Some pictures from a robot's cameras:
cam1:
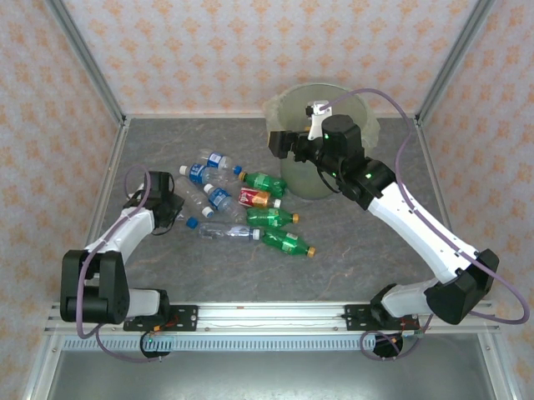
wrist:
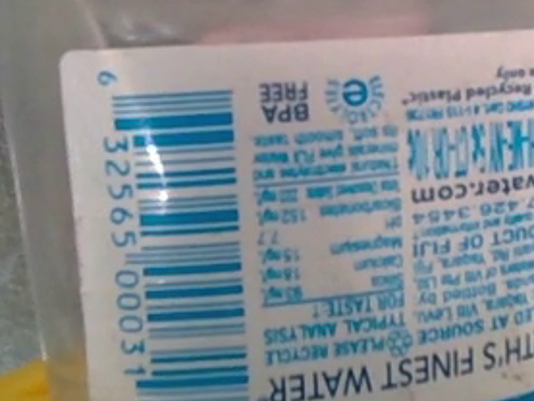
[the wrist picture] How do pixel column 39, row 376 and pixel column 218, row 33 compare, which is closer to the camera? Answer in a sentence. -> That's pixel column 218, row 33.
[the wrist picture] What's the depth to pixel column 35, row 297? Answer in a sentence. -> I'd say 0.138m.
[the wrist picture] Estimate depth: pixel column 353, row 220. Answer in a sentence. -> The camera is 0.057m from pixel column 353, row 220.
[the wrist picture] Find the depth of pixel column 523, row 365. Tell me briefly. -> About 0.062m.
